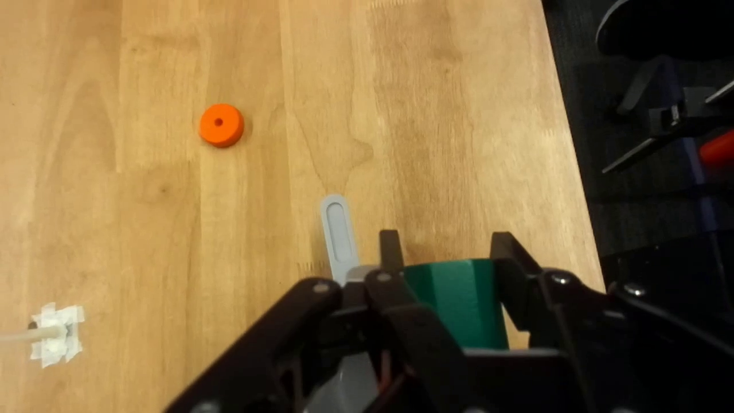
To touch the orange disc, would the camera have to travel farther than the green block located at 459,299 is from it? yes
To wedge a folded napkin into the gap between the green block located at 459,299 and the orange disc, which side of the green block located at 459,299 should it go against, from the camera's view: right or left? left
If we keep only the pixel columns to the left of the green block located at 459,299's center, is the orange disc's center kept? yes
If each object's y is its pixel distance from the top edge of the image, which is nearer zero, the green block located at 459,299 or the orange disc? the orange disc
